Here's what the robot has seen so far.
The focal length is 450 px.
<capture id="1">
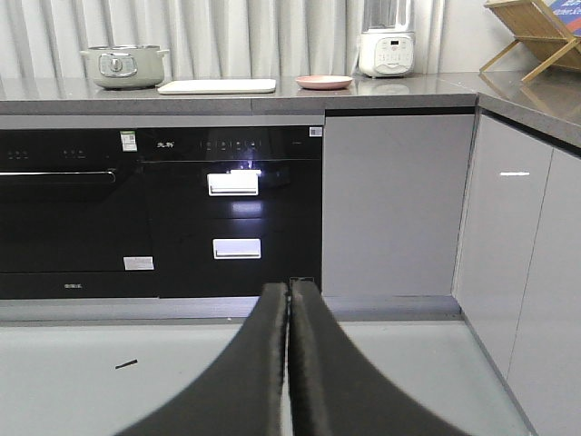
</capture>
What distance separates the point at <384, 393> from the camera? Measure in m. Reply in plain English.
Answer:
The photo places the point at <384, 393> at a depth of 0.07 m.
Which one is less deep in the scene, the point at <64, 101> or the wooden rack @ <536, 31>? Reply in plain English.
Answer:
When the point at <64, 101> and the wooden rack @ <536, 31> are compared by distance to the camera, the closer is the point at <64, 101>.
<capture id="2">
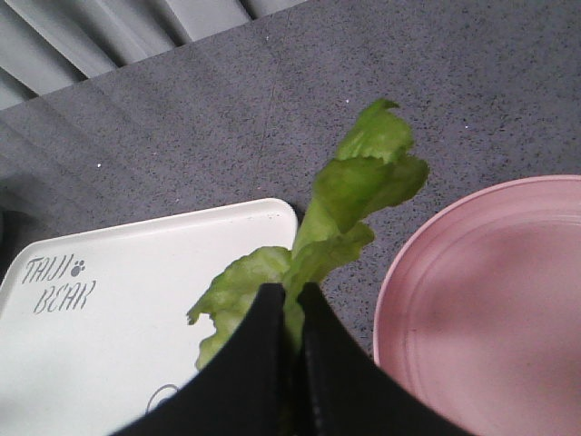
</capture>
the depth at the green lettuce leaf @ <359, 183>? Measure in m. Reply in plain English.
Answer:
The green lettuce leaf @ <359, 183> has a depth from the camera of 0.12 m.
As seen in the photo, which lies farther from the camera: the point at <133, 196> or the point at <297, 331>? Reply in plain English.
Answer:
When the point at <133, 196> and the point at <297, 331> are compared by camera distance, the farther is the point at <133, 196>.
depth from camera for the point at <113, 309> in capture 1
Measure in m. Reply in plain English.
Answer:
The depth of the point at <113, 309> in capture 1 is 1.65 m.
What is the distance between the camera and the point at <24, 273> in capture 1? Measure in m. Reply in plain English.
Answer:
The camera is separated from the point at <24, 273> in capture 1 by 1.58 m.
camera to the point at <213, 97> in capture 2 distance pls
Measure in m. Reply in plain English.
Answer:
Measured from the camera, the point at <213, 97> in capture 2 is 0.55 m away.
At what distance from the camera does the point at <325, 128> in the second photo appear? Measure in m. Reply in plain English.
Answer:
The point at <325, 128> in the second photo appears at a camera distance of 0.43 m.
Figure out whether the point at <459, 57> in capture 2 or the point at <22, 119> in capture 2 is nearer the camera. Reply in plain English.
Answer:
Between the point at <22, 119> in capture 2 and the point at <459, 57> in capture 2, the one closer to the camera is the point at <459, 57> in capture 2.
